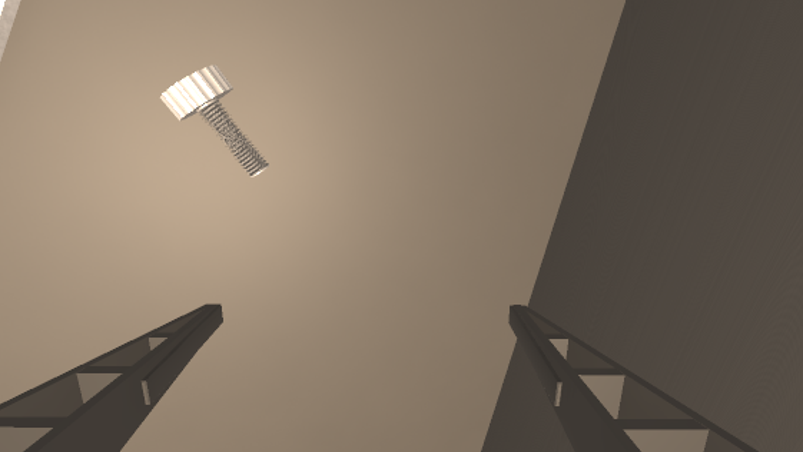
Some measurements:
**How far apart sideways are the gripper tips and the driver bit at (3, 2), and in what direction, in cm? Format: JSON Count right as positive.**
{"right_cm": -9.6}

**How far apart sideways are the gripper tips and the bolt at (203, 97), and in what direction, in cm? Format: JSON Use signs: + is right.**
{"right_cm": -4.6}

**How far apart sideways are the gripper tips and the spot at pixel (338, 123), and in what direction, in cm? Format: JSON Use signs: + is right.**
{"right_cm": -1.2}

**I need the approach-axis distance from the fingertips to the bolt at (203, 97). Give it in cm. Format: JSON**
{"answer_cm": 0.6}

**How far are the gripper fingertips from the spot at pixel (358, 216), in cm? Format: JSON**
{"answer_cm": 4.7}

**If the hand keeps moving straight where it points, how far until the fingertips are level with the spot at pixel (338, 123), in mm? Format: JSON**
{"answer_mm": 36}

